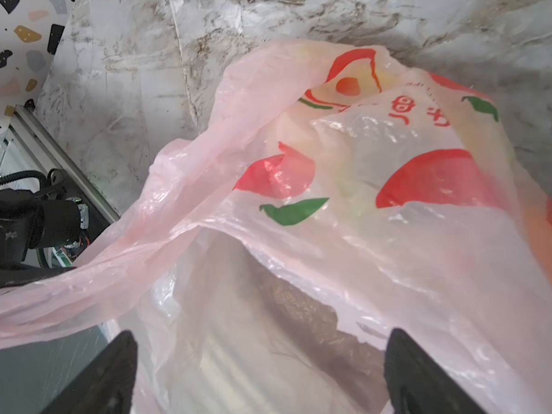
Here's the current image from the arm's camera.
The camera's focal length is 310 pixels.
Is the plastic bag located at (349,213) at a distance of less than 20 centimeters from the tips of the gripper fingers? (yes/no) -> yes
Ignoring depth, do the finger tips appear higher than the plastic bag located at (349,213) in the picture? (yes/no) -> no
